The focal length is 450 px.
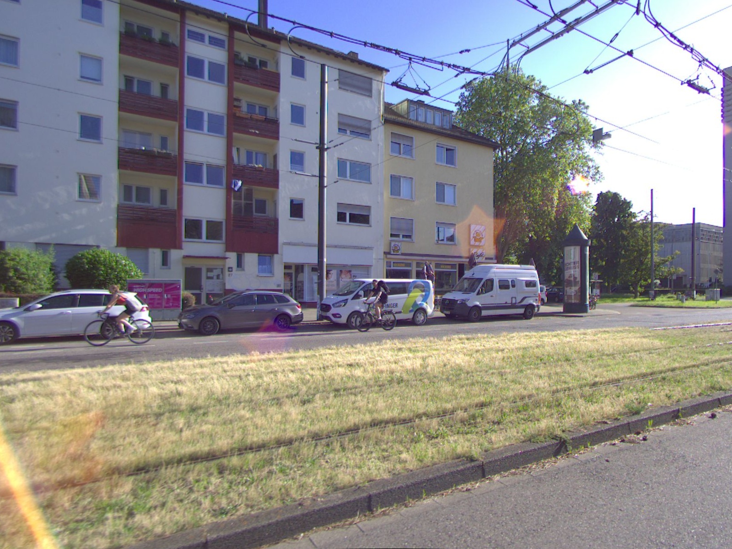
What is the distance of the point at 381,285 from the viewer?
17596 mm

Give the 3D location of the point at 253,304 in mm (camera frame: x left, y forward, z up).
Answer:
(4081, 16804, -1078)

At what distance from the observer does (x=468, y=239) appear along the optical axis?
113 feet

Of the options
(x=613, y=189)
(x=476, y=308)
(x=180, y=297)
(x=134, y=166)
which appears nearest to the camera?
(x=180, y=297)

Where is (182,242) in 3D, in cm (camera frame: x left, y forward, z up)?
(967, 2453, 161)

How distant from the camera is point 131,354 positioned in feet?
32.8

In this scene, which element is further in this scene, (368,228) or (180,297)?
(368,228)

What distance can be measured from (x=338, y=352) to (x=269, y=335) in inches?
239

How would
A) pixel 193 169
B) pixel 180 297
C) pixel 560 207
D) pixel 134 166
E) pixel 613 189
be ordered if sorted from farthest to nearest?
pixel 613 189, pixel 560 207, pixel 193 169, pixel 134 166, pixel 180 297

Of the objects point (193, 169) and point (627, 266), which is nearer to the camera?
point (193, 169)

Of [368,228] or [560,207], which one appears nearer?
[368,228]

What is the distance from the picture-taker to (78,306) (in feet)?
46.7

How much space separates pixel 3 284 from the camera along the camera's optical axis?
1799 cm

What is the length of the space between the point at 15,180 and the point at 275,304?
13.7m

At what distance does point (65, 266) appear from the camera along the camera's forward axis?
20159 mm

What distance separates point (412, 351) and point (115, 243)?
19664mm

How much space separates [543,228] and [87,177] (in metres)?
46.1

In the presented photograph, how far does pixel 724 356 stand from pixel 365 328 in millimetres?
10936

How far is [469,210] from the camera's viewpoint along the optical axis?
34.9 m

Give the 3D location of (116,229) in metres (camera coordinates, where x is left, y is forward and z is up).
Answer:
(12.20, 22.99, 2.09)

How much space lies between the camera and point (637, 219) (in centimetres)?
5466

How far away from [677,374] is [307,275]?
2332 centimetres

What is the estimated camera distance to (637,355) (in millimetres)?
8137
